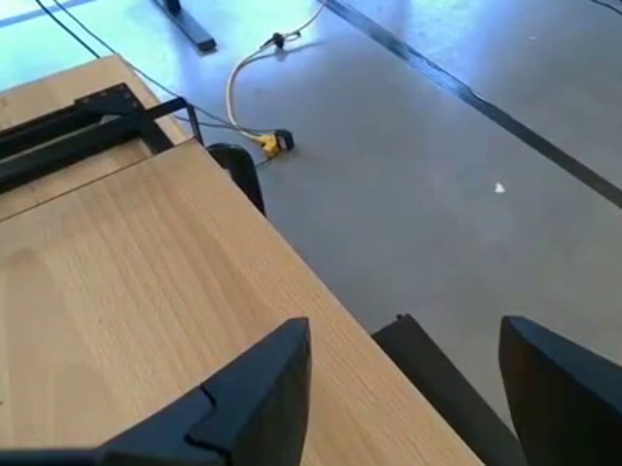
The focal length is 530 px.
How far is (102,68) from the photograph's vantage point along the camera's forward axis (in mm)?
722

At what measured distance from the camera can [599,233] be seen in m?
1.587

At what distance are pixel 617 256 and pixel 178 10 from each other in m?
2.187

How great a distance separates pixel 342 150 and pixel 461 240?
1.874 ft

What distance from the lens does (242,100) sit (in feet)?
7.081

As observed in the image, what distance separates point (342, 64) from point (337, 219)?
0.909 m

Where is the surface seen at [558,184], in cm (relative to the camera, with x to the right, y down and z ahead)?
(85.0, -16.6, 174.2)

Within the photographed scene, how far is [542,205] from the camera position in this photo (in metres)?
1.683

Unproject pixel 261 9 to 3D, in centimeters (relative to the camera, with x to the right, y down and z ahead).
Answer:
(-23.3, -109.7, 265.1)

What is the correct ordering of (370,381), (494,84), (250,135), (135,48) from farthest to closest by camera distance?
(135,48)
(494,84)
(250,135)
(370,381)

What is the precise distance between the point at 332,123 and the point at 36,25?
1.557m

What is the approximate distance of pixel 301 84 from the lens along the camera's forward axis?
221.0 centimetres

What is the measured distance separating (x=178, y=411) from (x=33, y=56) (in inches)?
107.34

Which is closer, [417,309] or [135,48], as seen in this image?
[417,309]

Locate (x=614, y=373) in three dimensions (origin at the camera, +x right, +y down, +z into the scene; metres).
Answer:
(0.045, 0.021, 0.073)

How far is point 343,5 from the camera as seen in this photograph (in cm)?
263.7

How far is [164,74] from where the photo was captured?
2.307 m

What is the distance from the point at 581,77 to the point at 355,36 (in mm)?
1014

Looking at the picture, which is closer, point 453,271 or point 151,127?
point 151,127

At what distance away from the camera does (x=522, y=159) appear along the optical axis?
183.5 centimetres

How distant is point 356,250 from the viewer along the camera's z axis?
5.263ft

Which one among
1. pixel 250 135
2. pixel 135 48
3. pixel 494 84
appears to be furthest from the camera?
pixel 135 48

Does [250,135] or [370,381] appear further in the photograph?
[250,135]
